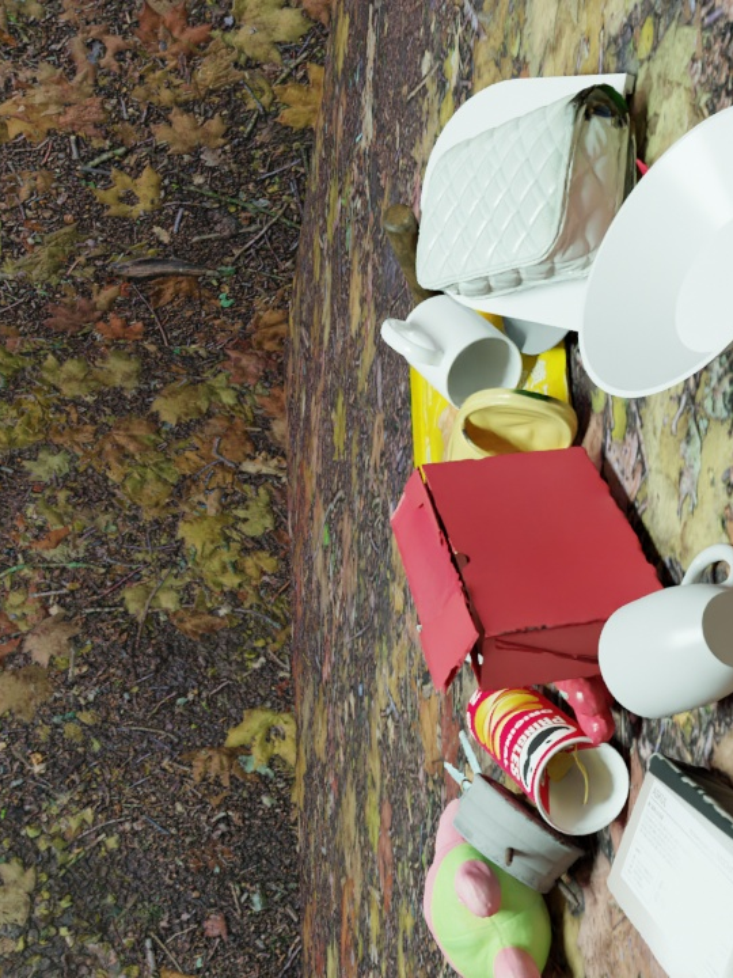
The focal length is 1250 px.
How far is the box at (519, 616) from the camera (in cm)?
91.6
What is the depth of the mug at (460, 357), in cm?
107.4
